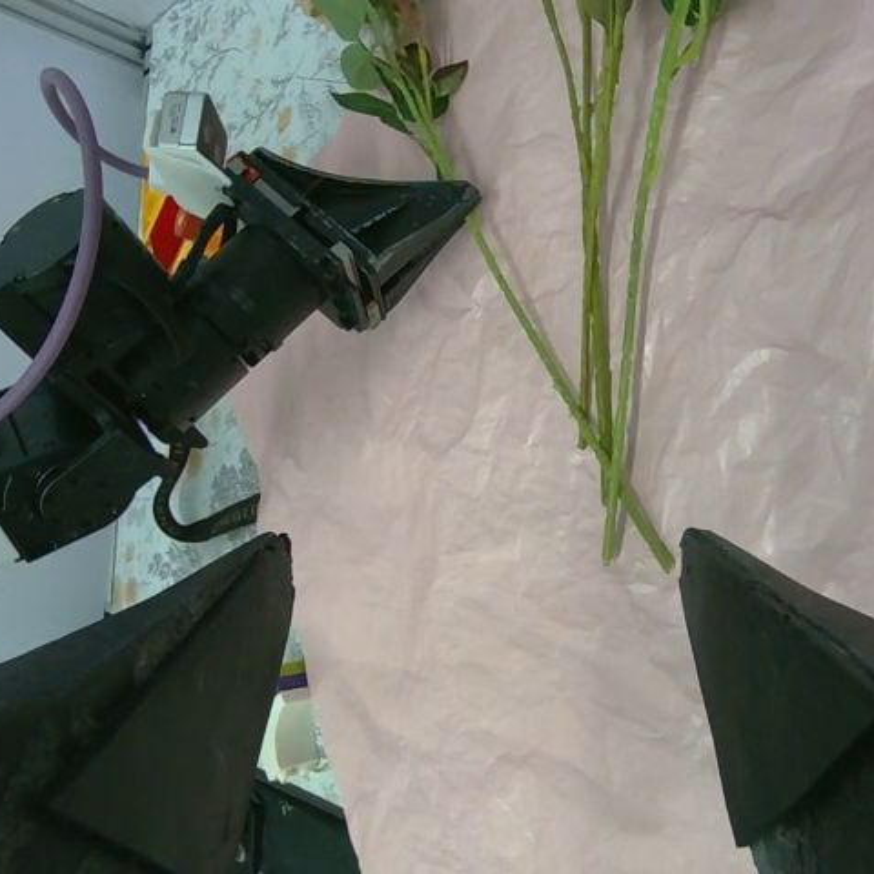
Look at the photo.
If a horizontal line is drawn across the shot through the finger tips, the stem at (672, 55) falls above it.
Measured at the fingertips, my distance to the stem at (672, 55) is 294mm.
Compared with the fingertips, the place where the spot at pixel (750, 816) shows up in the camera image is lower.
